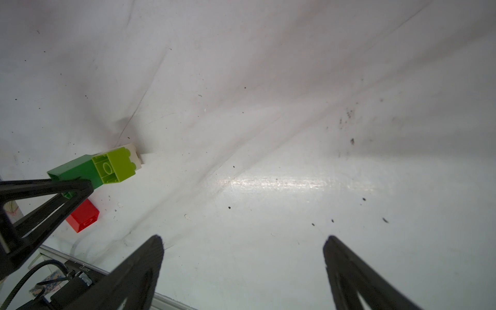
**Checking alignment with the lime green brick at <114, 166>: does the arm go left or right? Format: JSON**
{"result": "left"}

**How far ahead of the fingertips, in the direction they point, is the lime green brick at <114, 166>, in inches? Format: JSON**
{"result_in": 3.6}

